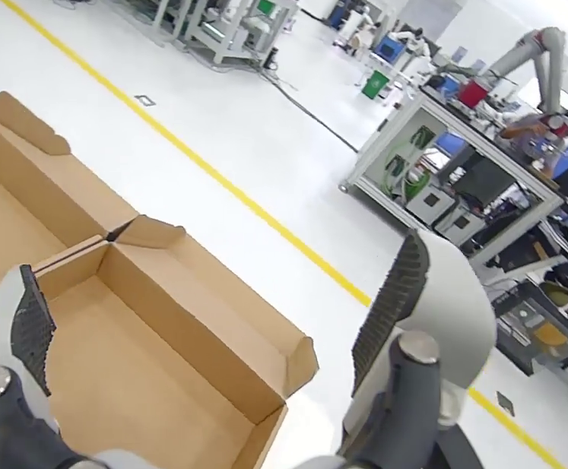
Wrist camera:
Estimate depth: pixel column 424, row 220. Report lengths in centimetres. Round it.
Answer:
308 centimetres
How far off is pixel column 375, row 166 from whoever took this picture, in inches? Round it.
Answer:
123 inches
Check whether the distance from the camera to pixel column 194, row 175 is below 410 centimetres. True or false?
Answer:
true
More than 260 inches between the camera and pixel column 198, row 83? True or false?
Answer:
false
